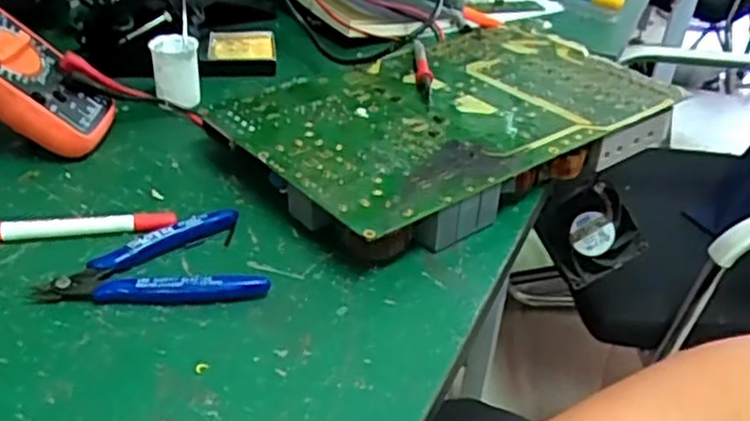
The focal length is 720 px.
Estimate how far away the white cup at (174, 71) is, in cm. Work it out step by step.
Edge pixels: (176, 33), (176, 106)
True span ~ 5.7 cm
Apparent span = 106 - 33 = 73 px
Distance = focal length * true span / apparent span = 720 * 5.7 / 73 = 56.2 cm
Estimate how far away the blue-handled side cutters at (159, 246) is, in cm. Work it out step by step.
Edge pixels: (32, 296), (268, 278)
True span ~ 13.5 cm
Apparent span = sqrt((268 - 32)**2 + (296 - 278)**2) = 237 px
Distance = focal length * true span / apparent span = 720 * 13.5 / 237 = 41.0 cm
